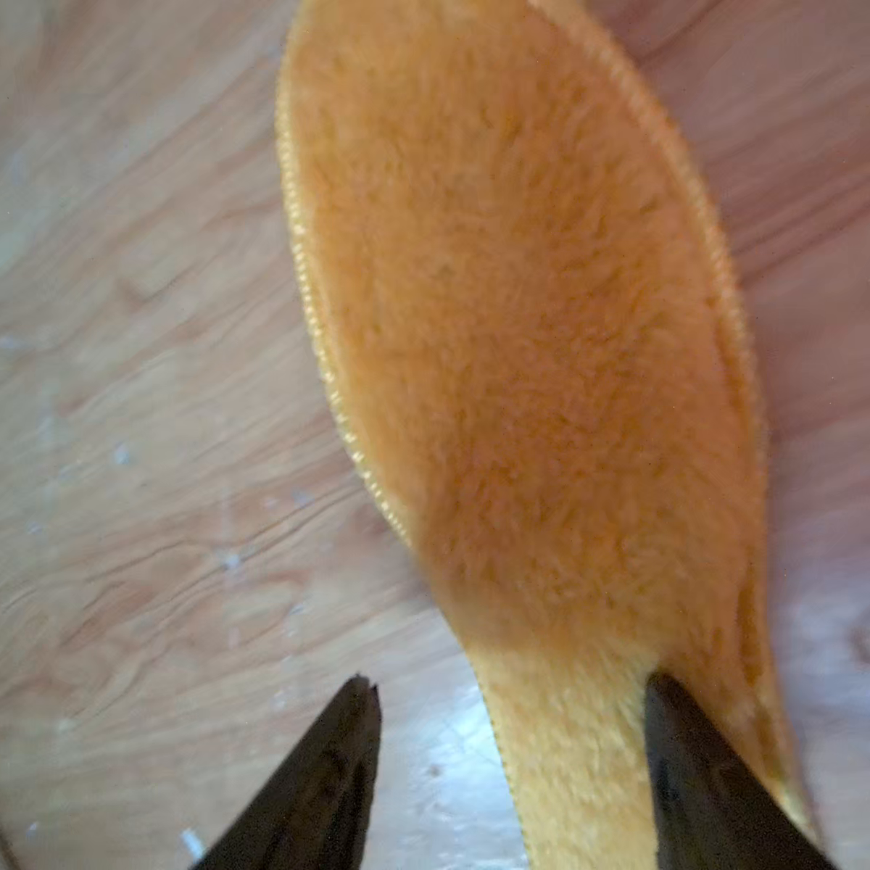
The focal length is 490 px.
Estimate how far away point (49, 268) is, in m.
0.133
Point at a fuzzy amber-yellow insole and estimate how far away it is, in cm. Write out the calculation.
Location: (511, 246)
Endpoints: (355, 461), (750, 370)
Size in pixels = √((750 − 355)² + (461 − 370)²) = 405 px
Real size ≈ 7.7 cm
Depth = focal length × real size / size in pixels = 490 × 7.7 / 405 = 9.3 cm
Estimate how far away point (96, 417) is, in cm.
13.7
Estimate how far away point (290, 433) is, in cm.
11.8
